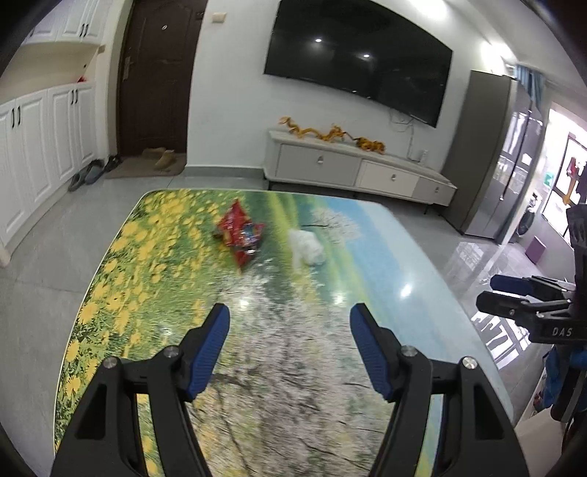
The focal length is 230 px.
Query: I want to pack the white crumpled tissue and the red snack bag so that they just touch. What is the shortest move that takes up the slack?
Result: 1.9 inches
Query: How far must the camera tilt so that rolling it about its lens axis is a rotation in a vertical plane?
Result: 36 degrees
